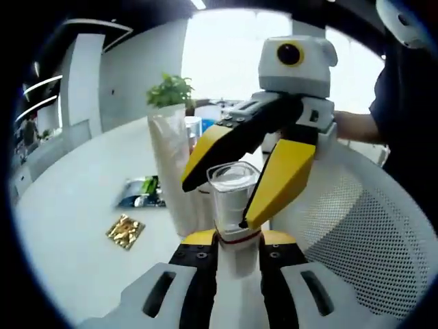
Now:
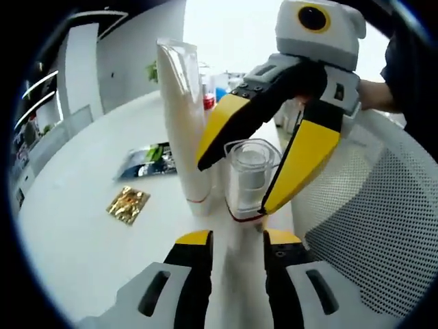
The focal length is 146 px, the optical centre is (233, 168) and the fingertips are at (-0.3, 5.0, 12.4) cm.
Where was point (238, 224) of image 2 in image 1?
[228, 247]
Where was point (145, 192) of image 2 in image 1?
[141, 222]
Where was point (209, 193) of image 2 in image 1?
[198, 226]
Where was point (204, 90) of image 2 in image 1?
[190, 133]
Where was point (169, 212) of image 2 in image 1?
[162, 242]
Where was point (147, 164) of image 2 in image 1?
[142, 196]
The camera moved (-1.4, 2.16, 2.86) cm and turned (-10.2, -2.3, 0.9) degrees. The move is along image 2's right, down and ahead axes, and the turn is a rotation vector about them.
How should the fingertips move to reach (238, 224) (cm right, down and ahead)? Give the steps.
In image 1: (228, 247)
Lens distortion: too large to triangulate
Depth by eye ≈ 17.1 cm
Right of the camera ≈ 0.6 cm
Down from the camera ≈ 6.9 cm
Offset = (right, down, depth) − fingertips = (0.6, 6.9, 17.1) − (-0.3, 5.0, 12.4) = (0.9, 1.9, 4.7) cm
Between the fingers? no
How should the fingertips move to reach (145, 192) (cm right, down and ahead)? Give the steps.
In image 1: (141, 222)
Lens distortion: too large to triangulate
Depth by eye ≈ 20.0 cm
Right of the camera ≈ -14.2 cm
Down from the camera ≈ 3.9 cm
Offset = (right, down, depth) − fingertips = (-14.2, 3.9, 20.0) − (-0.3, 5.0, 12.4) = (-13.9, -1.1, 7.6) cm
Between the fingers? no
